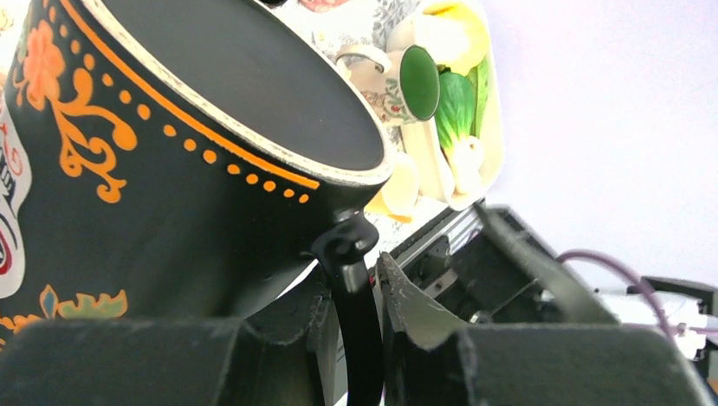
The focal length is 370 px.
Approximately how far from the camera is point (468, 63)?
67.5 centimetres

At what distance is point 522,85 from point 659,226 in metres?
0.366

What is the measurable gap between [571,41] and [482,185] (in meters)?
0.298

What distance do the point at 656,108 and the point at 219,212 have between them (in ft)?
2.524

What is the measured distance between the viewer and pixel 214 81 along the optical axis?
0.088m

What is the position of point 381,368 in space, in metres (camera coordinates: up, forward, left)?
(-0.043, 0.095, -0.006)

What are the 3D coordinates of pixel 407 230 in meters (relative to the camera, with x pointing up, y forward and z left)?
(-0.051, 0.686, -0.089)

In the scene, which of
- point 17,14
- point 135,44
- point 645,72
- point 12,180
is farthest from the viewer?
point 645,72

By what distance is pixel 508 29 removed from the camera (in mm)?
711

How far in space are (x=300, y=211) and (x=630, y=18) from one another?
0.741 meters

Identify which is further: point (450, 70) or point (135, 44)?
point (450, 70)

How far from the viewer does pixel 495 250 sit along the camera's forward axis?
27.0cm

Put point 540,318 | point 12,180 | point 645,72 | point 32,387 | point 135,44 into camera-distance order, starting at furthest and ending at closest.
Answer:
point 645,72, point 540,318, point 12,180, point 135,44, point 32,387

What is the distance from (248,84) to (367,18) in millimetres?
557

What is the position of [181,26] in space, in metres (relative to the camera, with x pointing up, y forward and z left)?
(0.045, 0.096, 0.046)

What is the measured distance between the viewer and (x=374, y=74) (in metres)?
0.497

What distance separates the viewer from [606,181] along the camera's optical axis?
2.308ft

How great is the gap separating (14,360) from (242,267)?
0.066 m

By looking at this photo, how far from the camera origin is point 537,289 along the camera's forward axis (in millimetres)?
261

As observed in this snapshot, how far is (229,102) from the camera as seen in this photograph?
0.279 ft

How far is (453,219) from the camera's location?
0.790 m

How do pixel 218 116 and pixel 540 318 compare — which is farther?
pixel 540 318

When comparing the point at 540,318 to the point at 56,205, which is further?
the point at 540,318
